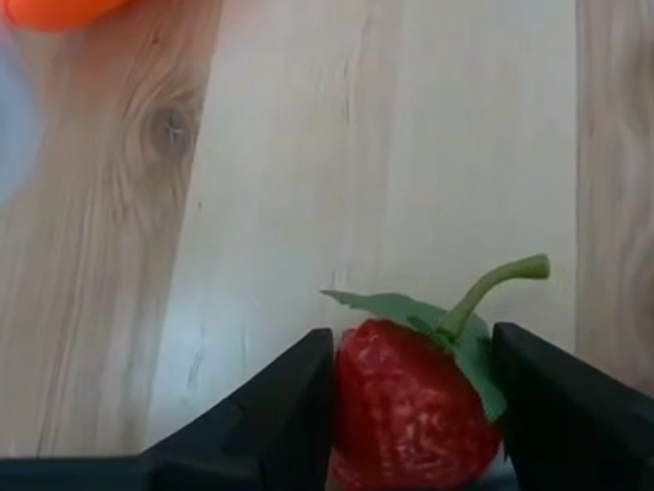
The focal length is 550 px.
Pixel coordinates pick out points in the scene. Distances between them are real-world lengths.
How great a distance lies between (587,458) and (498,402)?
24mm

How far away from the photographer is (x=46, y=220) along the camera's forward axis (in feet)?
0.41

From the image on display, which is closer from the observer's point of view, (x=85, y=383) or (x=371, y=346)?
(x=371, y=346)

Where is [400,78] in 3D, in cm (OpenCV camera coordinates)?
(1.8, -4.0, 13.0)

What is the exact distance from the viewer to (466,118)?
0.13 meters

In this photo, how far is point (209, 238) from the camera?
0.400ft

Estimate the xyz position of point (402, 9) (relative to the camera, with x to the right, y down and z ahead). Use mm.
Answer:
(19, -58, 135)

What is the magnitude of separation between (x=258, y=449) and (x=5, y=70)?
4.73 inches

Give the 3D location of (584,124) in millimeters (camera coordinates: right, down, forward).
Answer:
(61, -29, 125)

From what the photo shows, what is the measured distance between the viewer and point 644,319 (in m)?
0.11

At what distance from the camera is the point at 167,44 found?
0.443ft

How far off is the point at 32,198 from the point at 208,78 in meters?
0.05

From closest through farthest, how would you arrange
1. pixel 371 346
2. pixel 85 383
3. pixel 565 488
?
1. pixel 565 488
2. pixel 371 346
3. pixel 85 383

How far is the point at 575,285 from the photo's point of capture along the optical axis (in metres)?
0.12

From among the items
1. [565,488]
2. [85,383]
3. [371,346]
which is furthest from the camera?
[85,383]

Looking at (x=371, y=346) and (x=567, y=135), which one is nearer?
(x=371, y=346)

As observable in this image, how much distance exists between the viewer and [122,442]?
0.366ft

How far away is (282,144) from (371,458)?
72mm

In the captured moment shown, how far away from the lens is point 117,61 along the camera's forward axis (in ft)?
0.44

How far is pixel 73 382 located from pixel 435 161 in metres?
0.09

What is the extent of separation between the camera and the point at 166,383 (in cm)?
11.4

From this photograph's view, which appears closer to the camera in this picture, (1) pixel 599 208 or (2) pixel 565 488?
(2) pixel 565 488

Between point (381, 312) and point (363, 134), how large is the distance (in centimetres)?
4.6
